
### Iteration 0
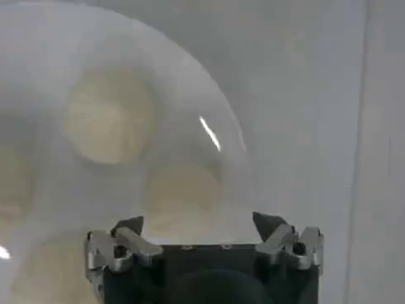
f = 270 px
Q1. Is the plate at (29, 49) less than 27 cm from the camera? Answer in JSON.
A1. {"estimate": true}


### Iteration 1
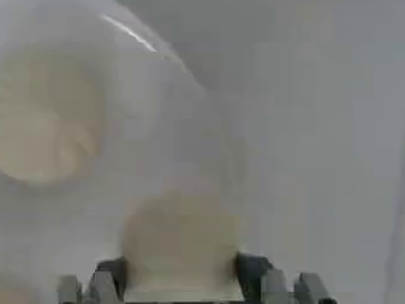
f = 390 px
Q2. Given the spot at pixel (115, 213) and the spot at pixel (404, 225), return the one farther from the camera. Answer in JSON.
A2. {"estimate": "spot at pixel (404, 225)"}


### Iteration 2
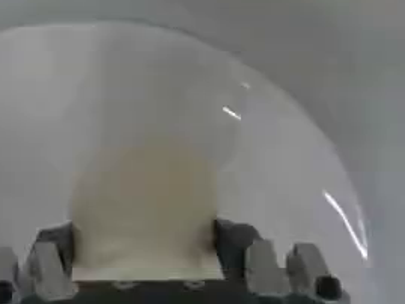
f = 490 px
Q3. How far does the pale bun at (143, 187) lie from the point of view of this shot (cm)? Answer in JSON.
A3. {"estimate_cm": 20.3}

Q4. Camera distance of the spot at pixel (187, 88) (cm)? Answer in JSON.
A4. {"estimate_cm": 24.0}

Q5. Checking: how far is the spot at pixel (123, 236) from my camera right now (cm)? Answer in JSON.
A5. {"estimate_cm": 19.8}


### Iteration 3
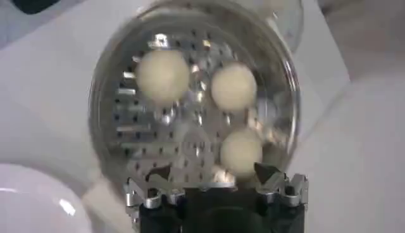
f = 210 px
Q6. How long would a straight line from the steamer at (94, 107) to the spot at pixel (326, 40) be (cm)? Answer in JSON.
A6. {"estimate_cm": 70.6}

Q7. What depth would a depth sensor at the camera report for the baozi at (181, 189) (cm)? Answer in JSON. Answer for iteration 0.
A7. {"estimate_cm": 26.9}

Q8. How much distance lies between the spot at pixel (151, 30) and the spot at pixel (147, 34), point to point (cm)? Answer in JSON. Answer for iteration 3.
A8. {"estimate_cm": 0.9}

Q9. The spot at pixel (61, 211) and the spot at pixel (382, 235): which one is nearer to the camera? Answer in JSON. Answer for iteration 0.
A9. {"estimate": "spot at pixel (61, 211)"}

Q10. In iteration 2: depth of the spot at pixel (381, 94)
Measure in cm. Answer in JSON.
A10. {"estimate_cm": 31.2}

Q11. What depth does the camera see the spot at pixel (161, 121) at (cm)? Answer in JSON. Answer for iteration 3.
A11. {"estimate_cm": 30.6}

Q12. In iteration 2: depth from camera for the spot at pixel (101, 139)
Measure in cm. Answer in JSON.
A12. {"estimate_cm": 23.8}

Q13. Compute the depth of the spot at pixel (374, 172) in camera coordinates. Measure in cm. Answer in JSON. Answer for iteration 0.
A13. {"estimate_cm": 40.1}

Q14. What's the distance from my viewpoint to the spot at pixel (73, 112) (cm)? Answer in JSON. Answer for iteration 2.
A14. {"estimate_cm": 22.7}

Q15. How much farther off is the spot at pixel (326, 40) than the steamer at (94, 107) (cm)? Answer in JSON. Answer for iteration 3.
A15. {"estimate_cm": 41.3}

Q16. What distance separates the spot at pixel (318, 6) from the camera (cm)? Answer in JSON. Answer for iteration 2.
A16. {"estimate_cm": 29.2}

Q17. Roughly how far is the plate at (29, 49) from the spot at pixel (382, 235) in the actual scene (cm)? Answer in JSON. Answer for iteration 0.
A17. {"estimate_cm": 49.5}

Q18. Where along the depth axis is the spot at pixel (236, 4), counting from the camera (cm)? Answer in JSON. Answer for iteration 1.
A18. {"estimate_cm": 32.4}

